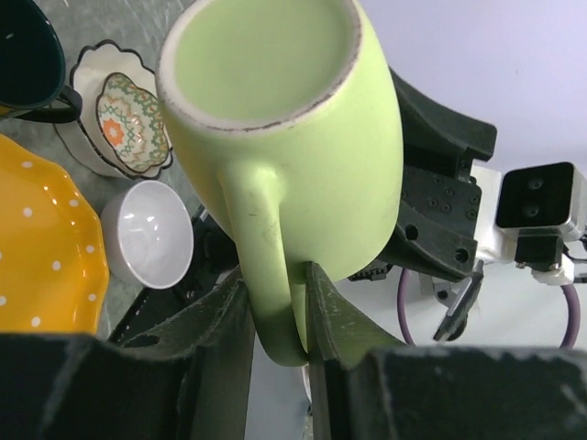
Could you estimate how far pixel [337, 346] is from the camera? Around 7.1 cm.
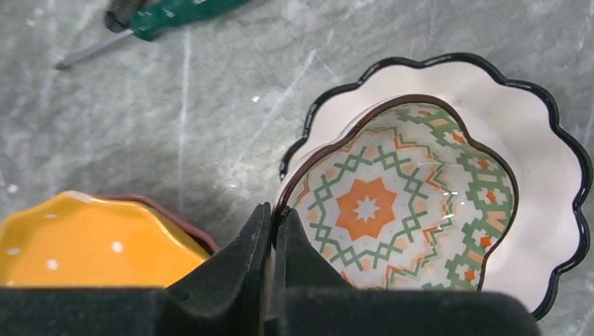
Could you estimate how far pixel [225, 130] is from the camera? Around 27.2 cm.
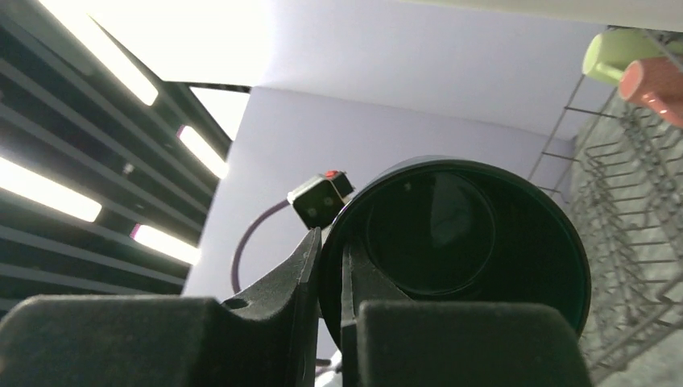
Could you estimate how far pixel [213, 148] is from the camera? Around 294.2 cm.
